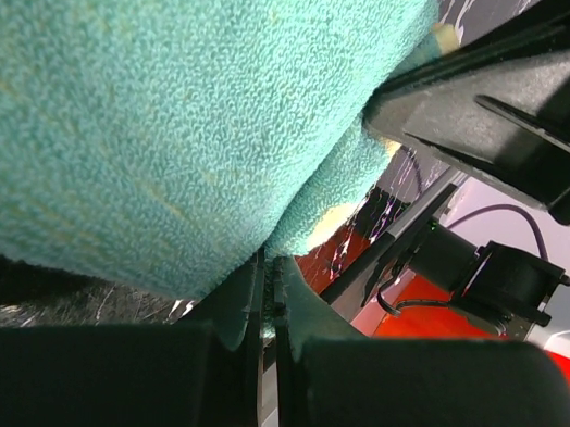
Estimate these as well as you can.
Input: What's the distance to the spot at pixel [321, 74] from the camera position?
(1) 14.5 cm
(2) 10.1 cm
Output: (2) 10.1 cm
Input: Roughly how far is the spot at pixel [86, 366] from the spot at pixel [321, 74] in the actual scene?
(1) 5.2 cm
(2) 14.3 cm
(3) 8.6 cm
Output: (3) 8.6 cm
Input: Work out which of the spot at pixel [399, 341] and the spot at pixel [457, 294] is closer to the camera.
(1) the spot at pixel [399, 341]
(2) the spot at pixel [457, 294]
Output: (1) the spot at pixel [399, 341]
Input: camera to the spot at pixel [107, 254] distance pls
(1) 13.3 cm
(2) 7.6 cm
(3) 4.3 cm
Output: (2) 7.6 cm
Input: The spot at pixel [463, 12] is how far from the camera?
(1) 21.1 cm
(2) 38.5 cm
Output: (1) 21.1 cm
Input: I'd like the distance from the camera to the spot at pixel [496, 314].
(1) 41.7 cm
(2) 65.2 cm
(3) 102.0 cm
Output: (1) 41.7 cm
